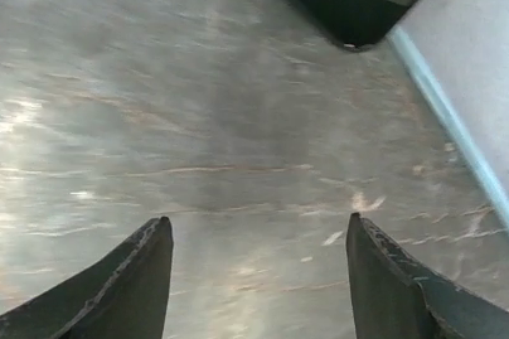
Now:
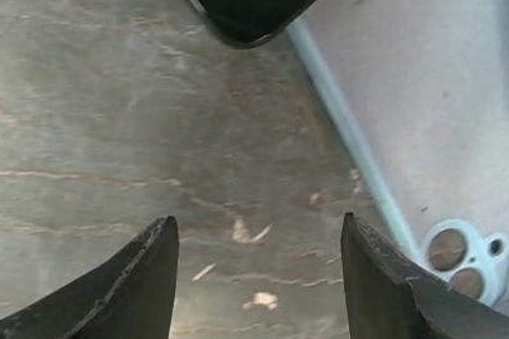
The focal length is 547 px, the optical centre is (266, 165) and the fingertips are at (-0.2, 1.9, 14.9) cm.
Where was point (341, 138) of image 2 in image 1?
[436, 117]
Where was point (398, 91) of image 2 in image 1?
[481, 74]
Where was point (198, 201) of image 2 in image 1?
[325, 179]
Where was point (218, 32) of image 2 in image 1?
[333, 41]
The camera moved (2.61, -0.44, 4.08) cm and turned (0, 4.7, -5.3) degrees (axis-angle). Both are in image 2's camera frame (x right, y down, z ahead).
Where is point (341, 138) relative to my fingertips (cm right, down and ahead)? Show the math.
Same point in image 1: (436, 117)
Lens distortion: small
Without the rotation = (436, 117) rotated by (0, -4.7, 5.3) degrees = (392, 132)
Shift in x = 392 - 341 = 51 px
Pixels from centre = 392 - 266 = 126 px
Depth = (focal length × move right - pixels from centre × move ahead) / shift = (547 × 2.61 - 126 × 4.08) / 51 = (1427.67 - 514.08) / 51 = 913.59 / 51 = 17.9 cm
Right of the camera = (x - centre x) × depth / focal length = (341 - 266) × 17.9 / 547 = 2.5 cm
Down from the camera = (y - centre y) × depth / focal length = (138 - 165) × 17.9 / 547 = -0.9 cm
From the fingertips = (right, down, depth) - fingertips = (2.5, -0.9, 17.9) - (-0.2, 1.9, 14.9) = (2.7, -2.8, 3.0) cm
Is that point where the fingertips would close? no
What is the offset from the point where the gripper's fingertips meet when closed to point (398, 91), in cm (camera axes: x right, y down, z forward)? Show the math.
Same point in image 1: (481, 74)
Lens distortion: small
Without the rotation = (481, 74) rotated by (0, -4.7, 5.3) degrees = (438, 94)
Shift in x = 438 - 398 = 40 px
Pixels from centre = 438 - 266 = 172 px
Depth = (focal length × move right - pixels from centre × move ahead) / shift = (547 × 2.61 - 172 × 4.08) / 40 = (1427.67 - 701.76) / 40 = 725.91 / 40 = 18.1 cm
Right of the camera = (x - centre x) × depth / focal length = (398 - 266) × 18.1 / 547 = 4.4 cm
Down from the camera = (y - centre y) × depth / focal length = (91 - 165) × 18.1 / 547 = -2.4 cm
From the fingertips = (right, down, depth) - fingertips = (4.4, -2.4, 18.1) - (-0.2, 1.9, 14.9) = (4.6, -4.3, 3.2) cm
Is that point where the fingertips would close? no
